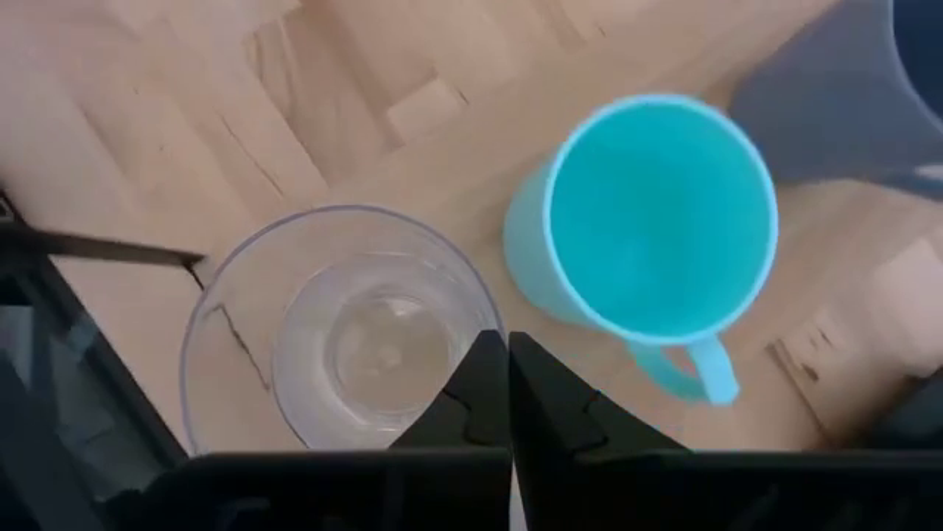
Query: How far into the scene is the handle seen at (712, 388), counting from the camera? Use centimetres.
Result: Approximately 17.4 cm
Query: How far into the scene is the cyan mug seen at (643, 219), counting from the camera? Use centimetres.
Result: Approximately 23.6 cm
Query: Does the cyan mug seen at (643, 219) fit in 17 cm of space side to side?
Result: Yes
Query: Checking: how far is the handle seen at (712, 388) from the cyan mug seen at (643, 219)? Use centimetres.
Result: Approximately 9.2 cm
